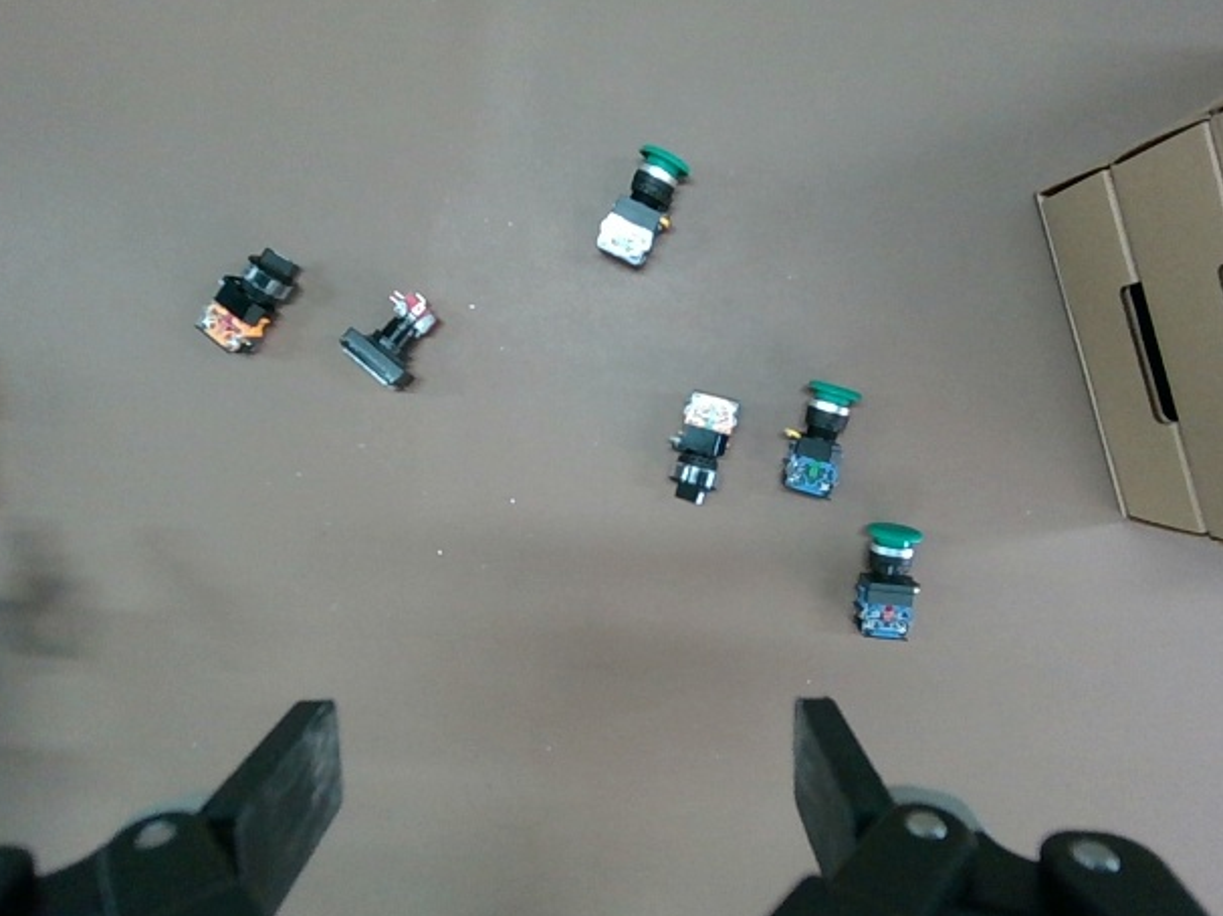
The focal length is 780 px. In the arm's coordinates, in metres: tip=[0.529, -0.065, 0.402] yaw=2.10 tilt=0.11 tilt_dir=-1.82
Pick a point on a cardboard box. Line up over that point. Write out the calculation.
Cardboard box: at (1153, 231)
Going straight down, the gripper lands at: (642, 505)
Error right in the image ≈ 0.294 m
Error up in the image ≈ 0.165 m
Image right, in the arm's axes = (cos(yaw), sin(yaw)) = (cos(2.10), sin(2.10)) = (-0.505, 0.863)
Image up, in the arm's axes = (-sin(yaw), cos(yaw)) = (-0.863, -0.505)
Move = error right · image right + error up · image up = 0.294 · (-0.505, 0.863) + 0.165 · (-0.863, -0.505) = (-0.291, 0.170) m
Target = tip + move = (0.529, -0.065) + (-0.291, 0.170) = (0.238, 0.105) m
Length of the move = √((-0.291)² + 0.170²) = 0.337 m
Lined up before moving (within 0.02 m)? 0.337 ≥ 0.02, so no
